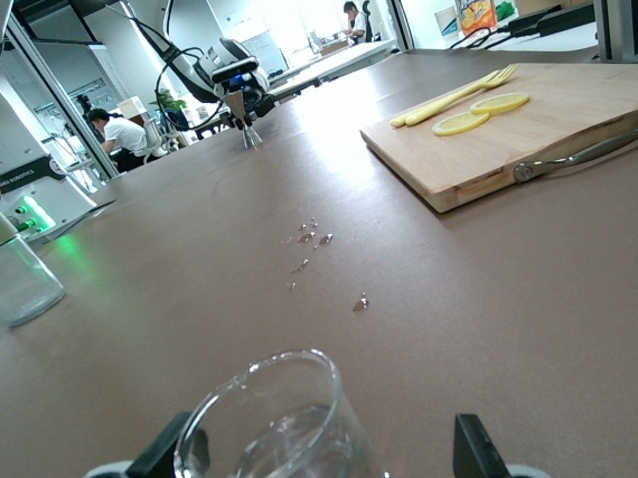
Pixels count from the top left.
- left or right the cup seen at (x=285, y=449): left
